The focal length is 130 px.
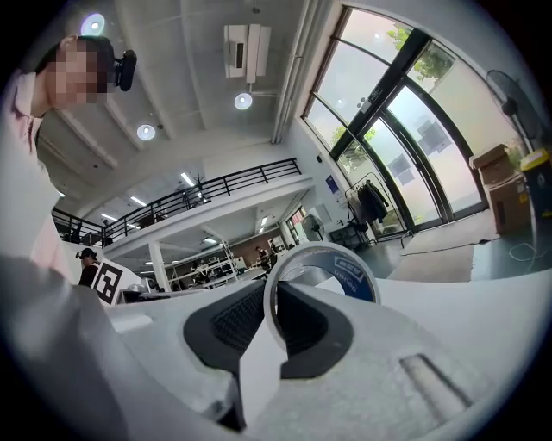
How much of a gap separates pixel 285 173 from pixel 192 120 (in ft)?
13.28

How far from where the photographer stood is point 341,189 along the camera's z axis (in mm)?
3189

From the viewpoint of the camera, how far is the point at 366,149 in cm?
231.8

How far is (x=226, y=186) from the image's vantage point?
12.974ft

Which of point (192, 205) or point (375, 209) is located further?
point (192, 205)

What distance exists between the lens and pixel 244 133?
15.073ft

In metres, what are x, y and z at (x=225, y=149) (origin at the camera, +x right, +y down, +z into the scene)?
(-1.789, -2.538, 4.343)

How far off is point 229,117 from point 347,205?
16.607 feet

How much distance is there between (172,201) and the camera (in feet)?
12.28

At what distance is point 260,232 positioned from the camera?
6821 millimetres

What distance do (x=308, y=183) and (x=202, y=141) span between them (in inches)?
169.05

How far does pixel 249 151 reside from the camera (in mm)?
4582

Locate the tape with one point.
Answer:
(347, 263)

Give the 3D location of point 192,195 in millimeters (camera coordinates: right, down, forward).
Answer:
(-2709, -763, 3919)

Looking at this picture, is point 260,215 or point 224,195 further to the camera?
point 260,215

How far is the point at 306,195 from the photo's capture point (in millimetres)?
4860

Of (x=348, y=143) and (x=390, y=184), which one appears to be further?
(x=348, y=143)

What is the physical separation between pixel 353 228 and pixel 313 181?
6.547ft
